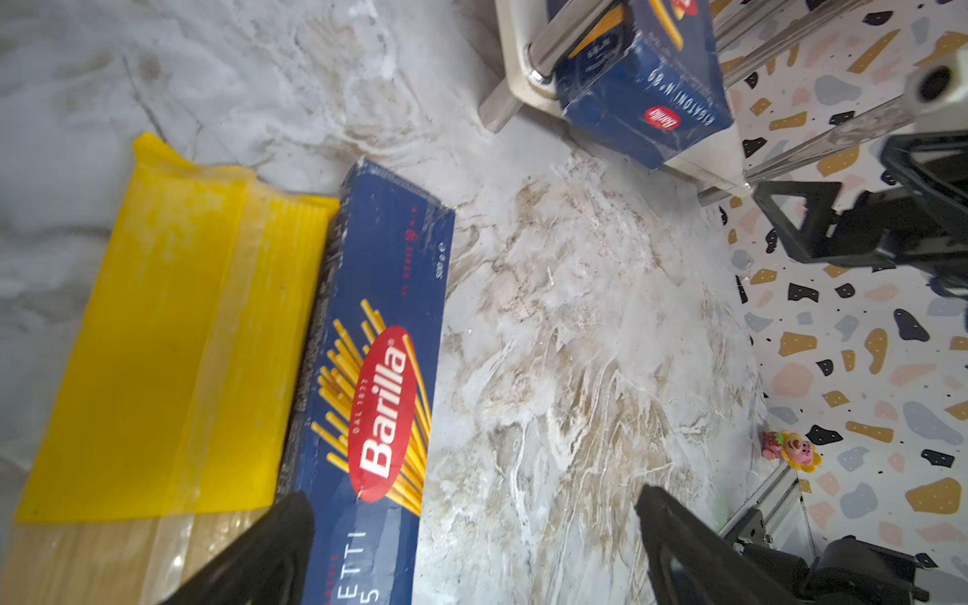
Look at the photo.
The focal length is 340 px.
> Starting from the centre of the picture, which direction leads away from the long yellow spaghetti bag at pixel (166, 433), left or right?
right
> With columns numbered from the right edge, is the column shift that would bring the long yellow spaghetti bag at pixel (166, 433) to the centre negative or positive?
negative
